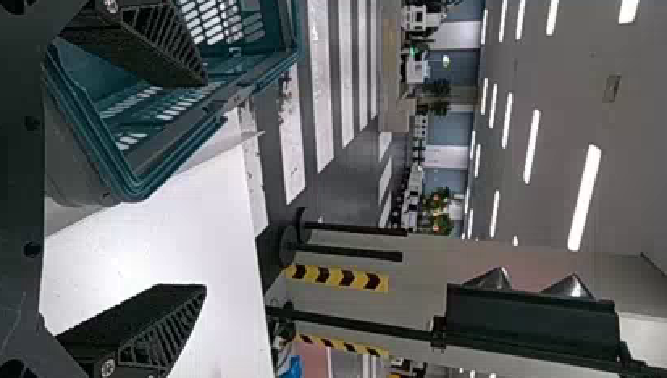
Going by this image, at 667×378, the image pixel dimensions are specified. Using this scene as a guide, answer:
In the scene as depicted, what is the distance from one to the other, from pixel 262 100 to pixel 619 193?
3.18 meters

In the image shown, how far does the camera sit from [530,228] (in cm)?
566.3

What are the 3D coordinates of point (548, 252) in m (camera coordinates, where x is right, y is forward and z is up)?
(1.722, 2.773, -0.512)

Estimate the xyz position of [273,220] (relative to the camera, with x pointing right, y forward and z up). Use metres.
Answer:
(-0.423, 2.497, -0.223)

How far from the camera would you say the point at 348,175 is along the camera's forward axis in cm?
455.0

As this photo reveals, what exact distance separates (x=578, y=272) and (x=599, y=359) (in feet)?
4.09

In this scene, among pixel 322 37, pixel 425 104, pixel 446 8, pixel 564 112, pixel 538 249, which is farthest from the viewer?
pixel 425 104

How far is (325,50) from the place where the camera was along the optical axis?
3288mm

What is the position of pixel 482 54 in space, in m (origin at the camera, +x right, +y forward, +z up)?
(5.438, 12.645, 4.947)

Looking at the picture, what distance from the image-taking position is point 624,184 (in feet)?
9.85

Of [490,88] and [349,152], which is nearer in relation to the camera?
[349,152]

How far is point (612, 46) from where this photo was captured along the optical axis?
3367 millimetres

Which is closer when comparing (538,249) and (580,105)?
(538,249)

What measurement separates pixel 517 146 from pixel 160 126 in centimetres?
773.2

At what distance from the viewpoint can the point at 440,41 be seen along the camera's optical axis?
1298.6 centimetres

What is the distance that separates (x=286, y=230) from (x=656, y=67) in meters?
3.13

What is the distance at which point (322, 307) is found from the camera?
2.74 meters

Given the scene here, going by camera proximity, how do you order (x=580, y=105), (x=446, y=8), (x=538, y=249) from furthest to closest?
(x=446, y=8) → (x=580, y=105) → (x=538, y=249)

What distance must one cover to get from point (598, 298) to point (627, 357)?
3.073ft

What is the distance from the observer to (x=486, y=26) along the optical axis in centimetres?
1185.1

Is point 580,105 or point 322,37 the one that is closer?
point 322,37

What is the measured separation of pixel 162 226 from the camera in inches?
17.15

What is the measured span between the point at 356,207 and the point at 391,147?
392.3 centimetres
